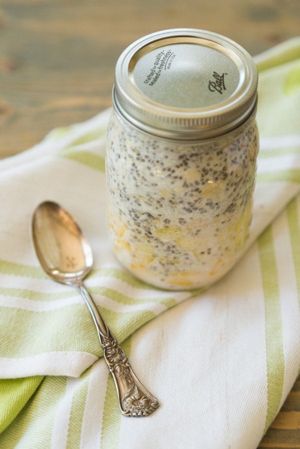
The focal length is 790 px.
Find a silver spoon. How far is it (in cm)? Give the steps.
Location: (72, 271)
Edges: (41, 204), (143, 415)
Size in pixels = √((143 - 41)² + (415 - 204)²) = 234 px
Actual size ≈ 14.4 cm
Distance from the camera = focal length × actual size / size in pixels = 790 × 14.4 / 234 = 48.6 cm
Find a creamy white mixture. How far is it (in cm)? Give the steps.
Location: (179, 204)
Edges: (164, 139), (197, 286)
Size in pixels = √((197 - 164)² + (286 - 139)²) = 151 px
Actual size ≈ 8.0 cm
Distance from the camera = focal length × actual size / size in pixels = 790 × 8.0 / 151 = 41.9 cm
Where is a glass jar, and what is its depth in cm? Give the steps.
Location: (182, 156)
Edges: (174, 288), (188, 29)
Size in pixels = √((188 - 174)² + (288 - 29)²) = 259 px
Actual size ≈ 13.5 cm
Distance from the camera = focal length × actual size / size in pixels = 790 × 13.5 / 259 = 41.2 cm
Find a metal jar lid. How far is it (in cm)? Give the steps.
Location: (185, 84)
Edges: (115, 82), (256, 85)
Size in pixels = √((256 - 115)² + (85 - 82)²) = 141 px
Actual size ≈ 7.1 cm
Distance from the camera = focal length × actual size / size in pixels = 790 × 7.1 / 141 = 39.8 cm
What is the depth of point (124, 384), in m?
0.428
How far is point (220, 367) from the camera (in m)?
0.436
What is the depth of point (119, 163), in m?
0.418
